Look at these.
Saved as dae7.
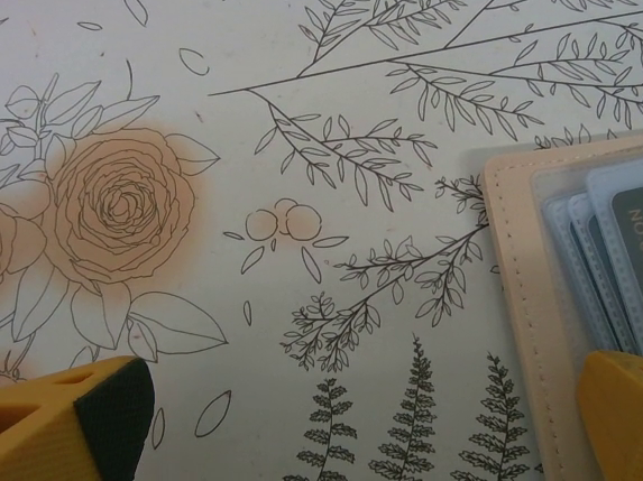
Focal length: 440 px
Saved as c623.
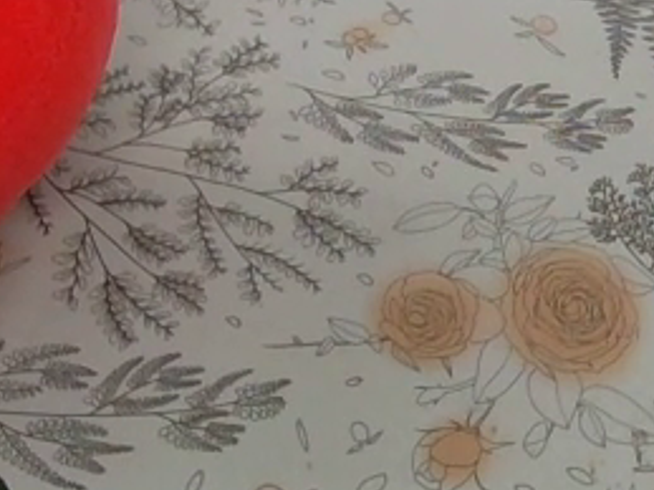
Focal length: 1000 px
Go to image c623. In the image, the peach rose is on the right.
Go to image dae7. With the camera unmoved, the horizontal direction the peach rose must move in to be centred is right.
